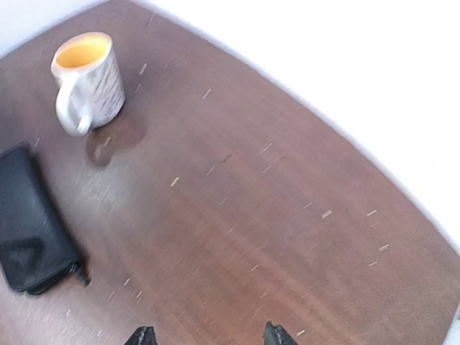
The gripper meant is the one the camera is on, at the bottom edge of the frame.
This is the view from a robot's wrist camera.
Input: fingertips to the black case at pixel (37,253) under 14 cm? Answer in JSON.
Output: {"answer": false}
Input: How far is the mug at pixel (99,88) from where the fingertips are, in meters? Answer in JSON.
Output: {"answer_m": 0.362}
